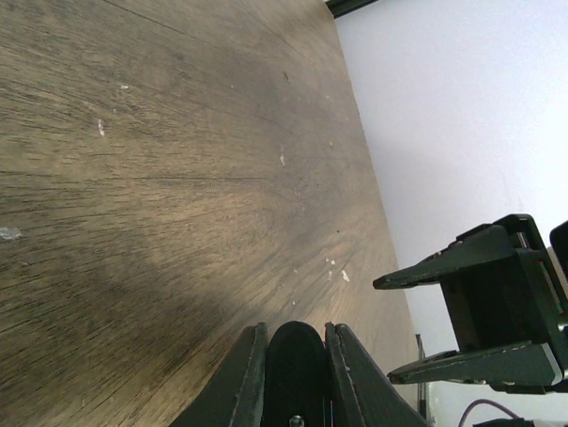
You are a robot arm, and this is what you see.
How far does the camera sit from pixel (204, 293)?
~156 mm.
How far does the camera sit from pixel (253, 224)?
~211 mm.
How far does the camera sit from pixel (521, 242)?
~221 mm.
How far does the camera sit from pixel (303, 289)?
~257 mm.
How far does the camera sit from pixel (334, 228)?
~369 mm.
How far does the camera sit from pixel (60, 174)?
~108 mm.
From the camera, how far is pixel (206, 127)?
~188 mm.
